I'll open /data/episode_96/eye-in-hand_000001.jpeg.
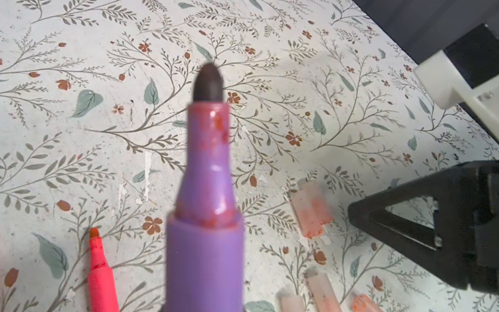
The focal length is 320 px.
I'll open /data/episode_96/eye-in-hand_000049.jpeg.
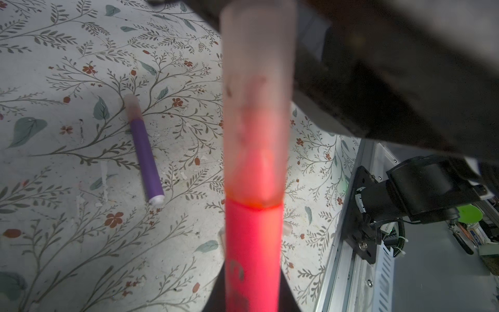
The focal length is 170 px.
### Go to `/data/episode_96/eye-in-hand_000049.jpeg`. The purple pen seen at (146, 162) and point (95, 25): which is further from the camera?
Point (95, 25).

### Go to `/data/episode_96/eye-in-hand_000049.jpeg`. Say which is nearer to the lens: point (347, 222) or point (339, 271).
Point (339, 271).

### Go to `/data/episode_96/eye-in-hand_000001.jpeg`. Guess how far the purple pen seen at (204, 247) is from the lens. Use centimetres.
About 5.4 cm.

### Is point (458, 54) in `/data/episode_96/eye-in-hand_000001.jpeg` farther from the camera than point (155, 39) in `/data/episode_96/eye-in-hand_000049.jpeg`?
No.

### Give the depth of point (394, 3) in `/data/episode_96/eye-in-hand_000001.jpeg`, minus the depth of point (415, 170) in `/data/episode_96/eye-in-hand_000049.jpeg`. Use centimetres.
39.2 cm.

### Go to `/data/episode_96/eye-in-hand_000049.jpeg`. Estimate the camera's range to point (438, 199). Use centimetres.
About 23.8 cm.

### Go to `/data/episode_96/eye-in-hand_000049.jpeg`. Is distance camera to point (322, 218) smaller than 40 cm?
Yes.

